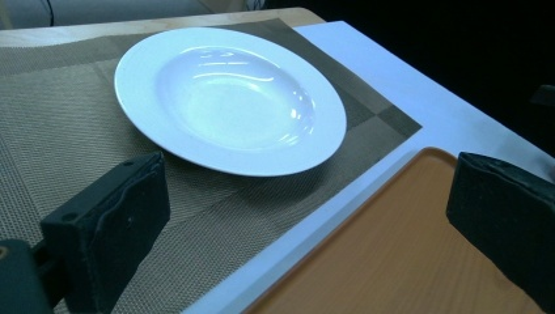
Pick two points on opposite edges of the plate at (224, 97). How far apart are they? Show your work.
Real size ≈ 20.7 cm
Edge pixels: (115, 72), (345, 130)
Size in the image = sqrt((345 - 115)^2 + (130 - 72)^2) = 237 px
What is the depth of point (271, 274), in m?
0.197
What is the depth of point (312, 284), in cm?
19.6
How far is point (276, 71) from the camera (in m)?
0.330
